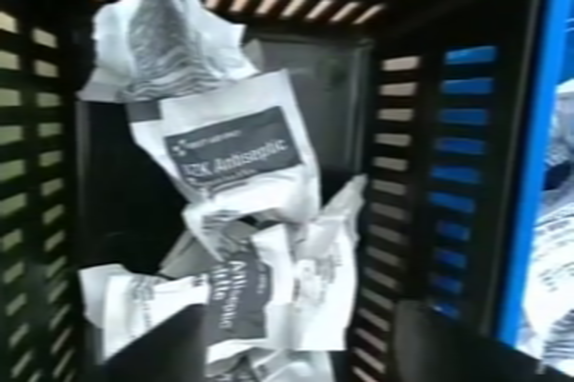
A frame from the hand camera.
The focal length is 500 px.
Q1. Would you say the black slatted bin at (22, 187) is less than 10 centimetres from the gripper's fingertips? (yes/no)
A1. yes

